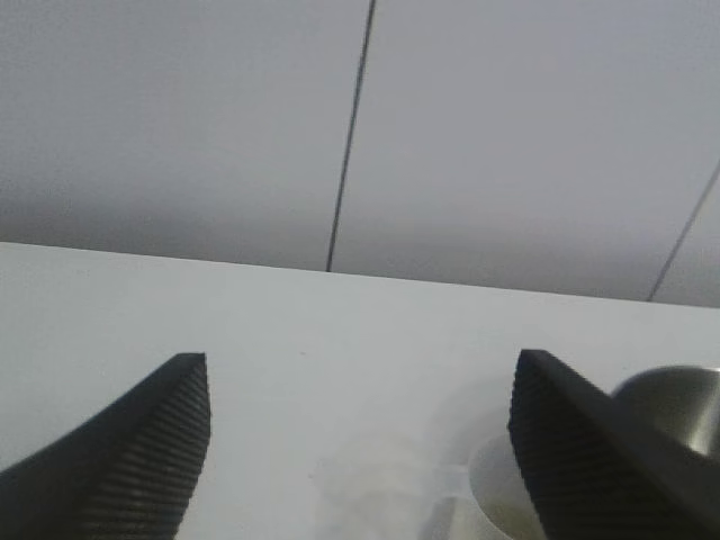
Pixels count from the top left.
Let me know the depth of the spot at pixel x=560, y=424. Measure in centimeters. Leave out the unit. 9.9
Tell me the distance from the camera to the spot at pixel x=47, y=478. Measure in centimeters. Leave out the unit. 7.4
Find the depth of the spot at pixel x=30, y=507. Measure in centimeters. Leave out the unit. 6.7
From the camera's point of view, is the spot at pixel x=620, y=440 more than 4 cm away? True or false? True
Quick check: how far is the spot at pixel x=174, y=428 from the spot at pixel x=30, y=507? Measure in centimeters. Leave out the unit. 3.6
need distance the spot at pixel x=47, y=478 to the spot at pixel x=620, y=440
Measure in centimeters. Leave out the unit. 7.8
